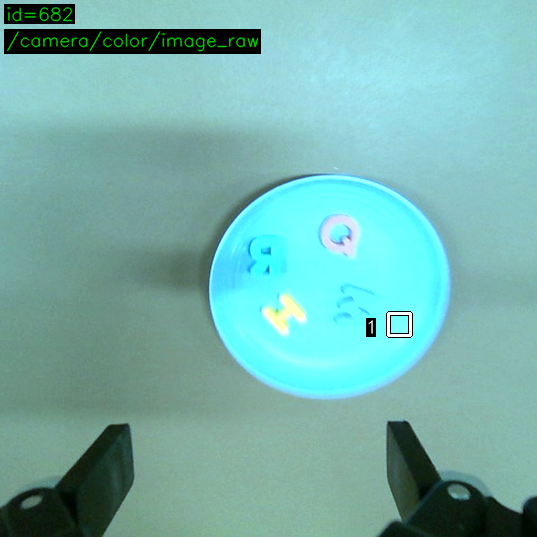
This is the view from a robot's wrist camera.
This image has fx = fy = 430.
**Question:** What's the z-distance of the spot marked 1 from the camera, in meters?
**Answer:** 0.389 m

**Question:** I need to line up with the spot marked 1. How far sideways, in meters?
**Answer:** right: 0.113 m

